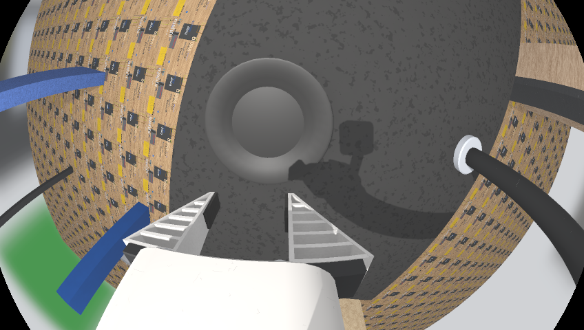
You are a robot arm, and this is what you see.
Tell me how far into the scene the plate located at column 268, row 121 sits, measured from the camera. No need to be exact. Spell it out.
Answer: twelve inches
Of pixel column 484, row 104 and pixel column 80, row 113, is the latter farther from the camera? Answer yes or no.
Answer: yes
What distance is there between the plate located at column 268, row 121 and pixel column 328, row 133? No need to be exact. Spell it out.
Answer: four inches
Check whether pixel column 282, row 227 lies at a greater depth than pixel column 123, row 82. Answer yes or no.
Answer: no
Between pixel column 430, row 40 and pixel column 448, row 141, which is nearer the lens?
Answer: pixel column 430, row 40
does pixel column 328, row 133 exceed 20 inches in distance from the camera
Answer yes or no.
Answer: no
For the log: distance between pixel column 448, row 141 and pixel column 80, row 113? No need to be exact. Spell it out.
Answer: eighty-nine inches
